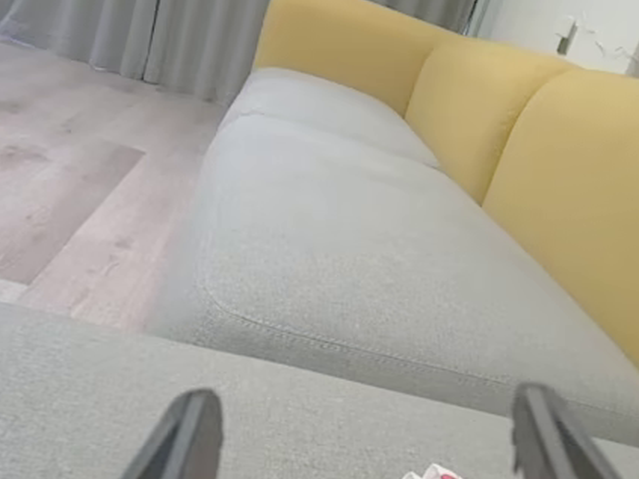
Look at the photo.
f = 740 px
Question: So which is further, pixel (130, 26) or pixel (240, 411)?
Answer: pixel (130, 26)

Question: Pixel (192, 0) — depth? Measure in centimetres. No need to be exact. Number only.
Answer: 312

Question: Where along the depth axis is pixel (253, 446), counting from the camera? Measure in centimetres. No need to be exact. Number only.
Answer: 41

